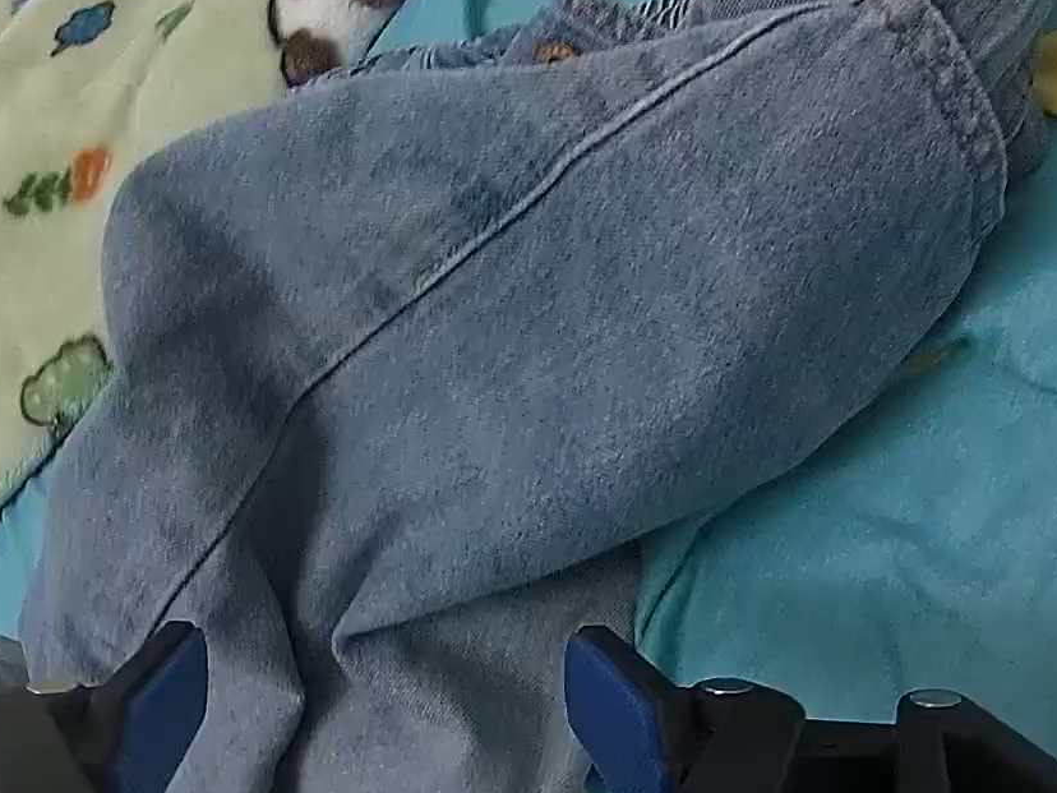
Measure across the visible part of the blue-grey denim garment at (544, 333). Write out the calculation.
True size ≈ 13.9 cm
Opposite edges: (239, 114), (756, 486)
Size in the image = √((756 - 239)² + (486 - 114)²) = 637 px
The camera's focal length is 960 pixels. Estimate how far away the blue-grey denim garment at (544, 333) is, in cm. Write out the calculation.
Distance = focal length · true size / size in the image = 960 · 13.9 / 637 = 20.9 cm
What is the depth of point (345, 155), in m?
0.196
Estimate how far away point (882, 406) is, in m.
0.197
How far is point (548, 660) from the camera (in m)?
0.217
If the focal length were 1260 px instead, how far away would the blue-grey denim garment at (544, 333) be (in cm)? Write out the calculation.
Distance = focal length · true size / size in the image = 1260 · 13.9 / 637 = 27.5 cm
